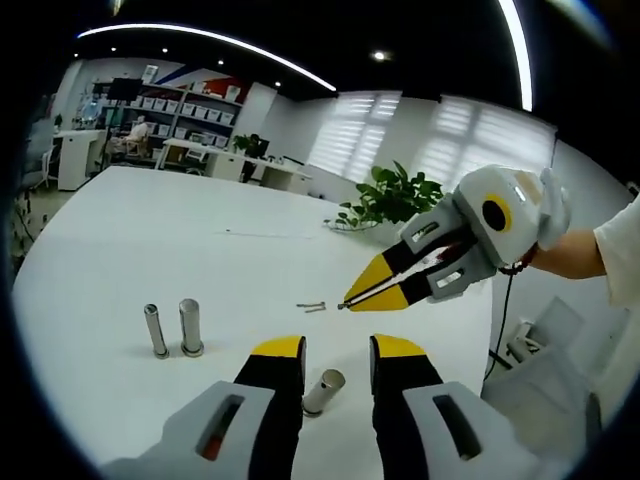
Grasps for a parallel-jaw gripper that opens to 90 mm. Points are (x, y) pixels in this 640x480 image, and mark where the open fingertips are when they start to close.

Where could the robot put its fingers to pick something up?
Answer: [[161, 331], [218, 325]]

